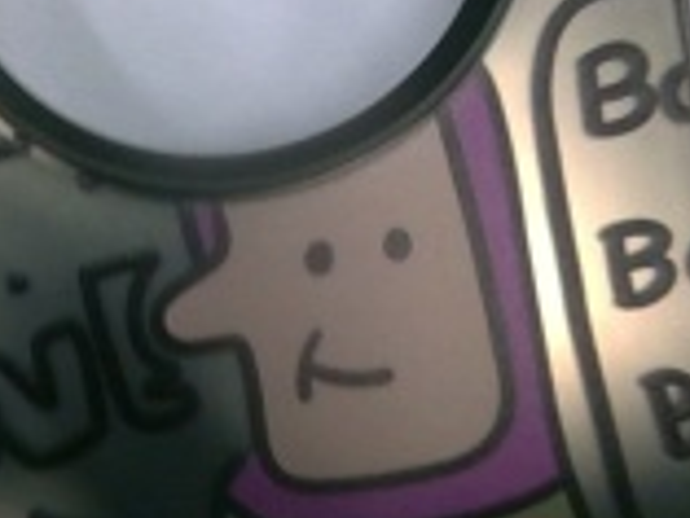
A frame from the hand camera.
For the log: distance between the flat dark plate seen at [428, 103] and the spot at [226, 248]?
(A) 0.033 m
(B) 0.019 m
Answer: (B)
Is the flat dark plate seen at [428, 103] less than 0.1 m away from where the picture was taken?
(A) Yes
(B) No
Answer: (A)
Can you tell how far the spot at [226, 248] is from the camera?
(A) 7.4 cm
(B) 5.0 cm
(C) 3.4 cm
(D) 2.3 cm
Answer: (A)
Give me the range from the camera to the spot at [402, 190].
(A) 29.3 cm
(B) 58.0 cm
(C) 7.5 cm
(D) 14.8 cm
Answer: (C)
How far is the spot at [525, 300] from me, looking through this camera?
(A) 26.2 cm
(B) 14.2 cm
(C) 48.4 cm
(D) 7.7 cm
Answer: (D)
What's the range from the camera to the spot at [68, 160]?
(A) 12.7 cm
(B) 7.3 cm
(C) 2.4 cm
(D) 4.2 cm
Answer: (B)
